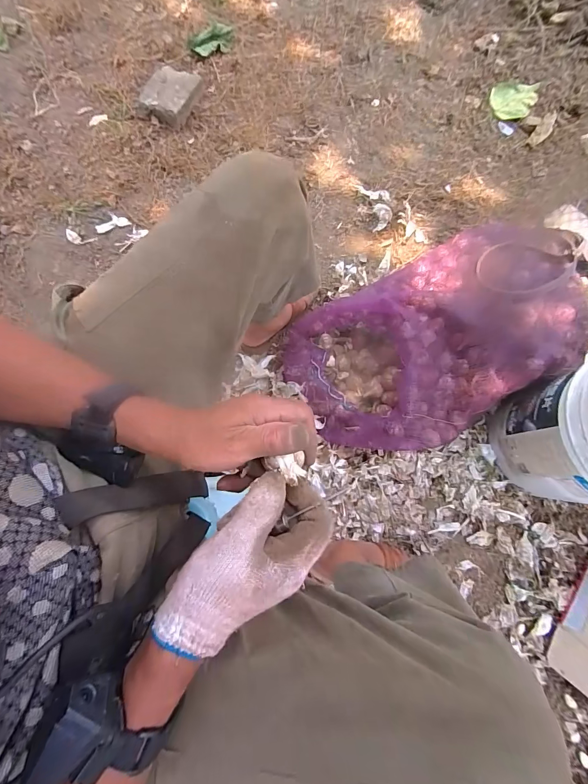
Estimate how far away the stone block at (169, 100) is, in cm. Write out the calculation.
Edge pixels: (185, 71), (161, 122)
True size ≈ 15.9 cm
Size in pixels = √((185 − 161)² + (122 − 71)²) = 56 px
Focal length ≈ 350 px
Distance from the camera = focal length × true size ÷ size in pixels = 350 × 15.9 ÷ 56 = 99.4 cm
